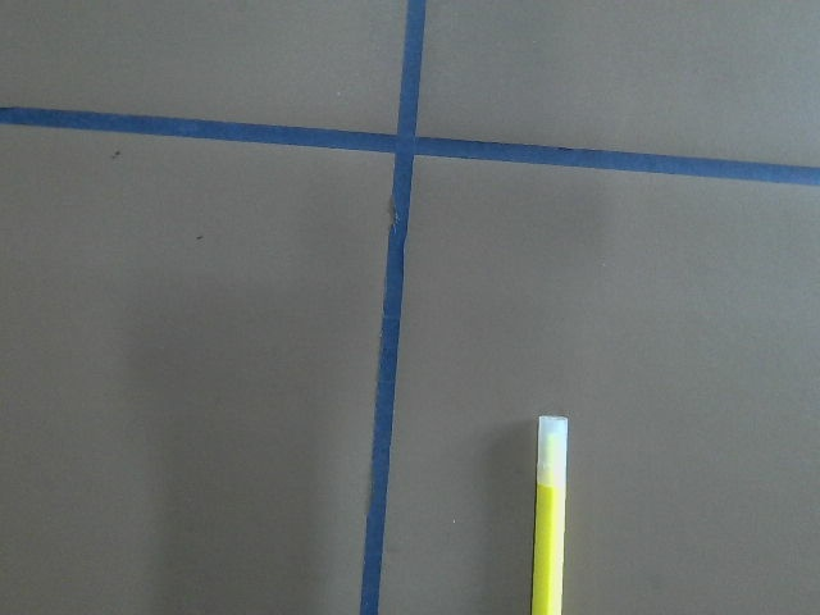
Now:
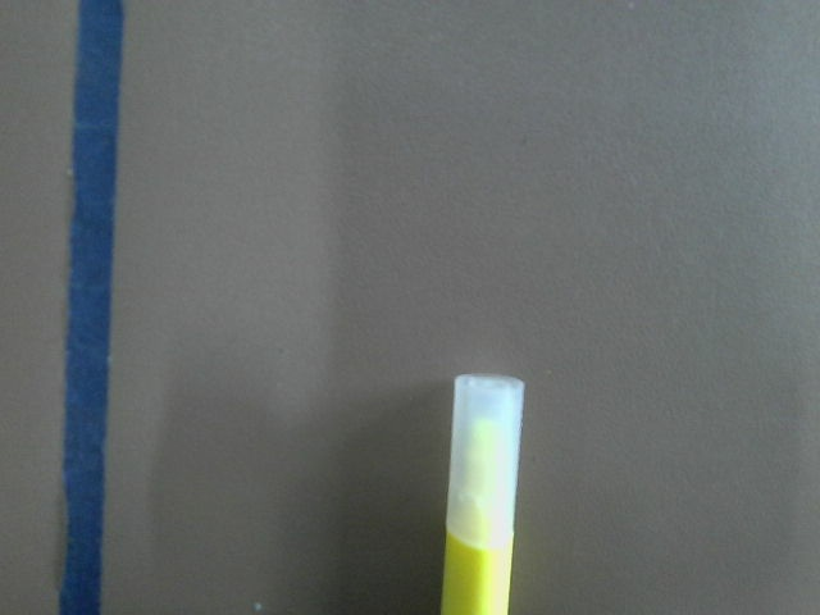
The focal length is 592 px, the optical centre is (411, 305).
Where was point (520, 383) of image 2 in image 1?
[566, 419]
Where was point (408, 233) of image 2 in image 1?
[516, 356]
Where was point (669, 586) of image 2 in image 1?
[636, 510]
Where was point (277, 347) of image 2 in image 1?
[462, 405]
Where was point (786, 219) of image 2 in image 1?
[674, 346]
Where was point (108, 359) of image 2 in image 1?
[392, 411]
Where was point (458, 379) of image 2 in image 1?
[540, 417]
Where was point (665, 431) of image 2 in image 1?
[629, 438]
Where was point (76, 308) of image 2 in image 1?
[379, 390]
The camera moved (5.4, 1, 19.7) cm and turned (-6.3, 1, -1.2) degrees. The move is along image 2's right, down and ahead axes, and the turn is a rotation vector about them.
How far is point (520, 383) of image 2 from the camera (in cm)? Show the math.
Same point in image 1: (566, 419)
Lens distortion: small
Corrected for the turn = (566, 419) rotated by (6.3, -1, 1.2) degrees = (551, 355)
Parallax in x = 551 - 520 = 31 px
Pixels from centre = 551 - 411 = 140 px
Depth = (focal length * move right - pixels from centre * move ahead) / parallax = (592 * 5.4 - 140 * 19.7) / 31 = (3196.8 - 2758) / 31 = 438.8 / 31 = 14.2 cm
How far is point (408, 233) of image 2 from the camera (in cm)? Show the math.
Same point in image 1: (516, 356)
Lens distortion: small
Corrected for the turn = (516, 356) rotated by (6.3, -1, 1.2) degrees = (505, 293)
Parallax in x = 505 - 408 = 97 px
Pixels from centre = 505 - 411 = 94 px
Depth = (focal length * move right - pixels from centre * move ahead) / parallax = (592 * 5.4 - 94 * 19.7) / 97 = (3196.8 - 1851.8) / 97 = 1345 / 97 = 13.9 cm
